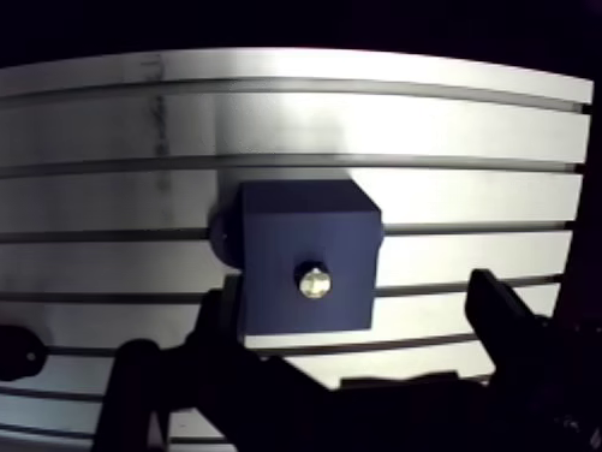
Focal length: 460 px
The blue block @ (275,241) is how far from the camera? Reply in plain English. It's 24.4cm away.
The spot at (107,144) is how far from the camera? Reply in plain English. It's 28.2cm away.
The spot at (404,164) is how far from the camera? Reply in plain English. It's 31.8cm away.
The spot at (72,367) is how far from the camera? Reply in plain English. It's 33.7cm away.
